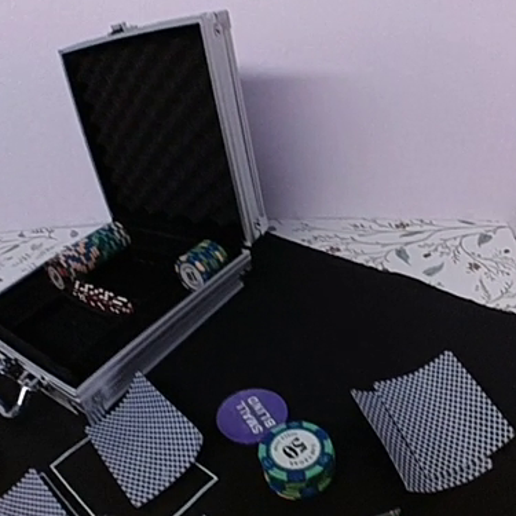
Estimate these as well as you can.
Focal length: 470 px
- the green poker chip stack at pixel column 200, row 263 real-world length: 2 inches.
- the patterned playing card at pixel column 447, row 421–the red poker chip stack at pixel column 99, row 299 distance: 12 inches.
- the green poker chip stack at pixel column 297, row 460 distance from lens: 9 inches.
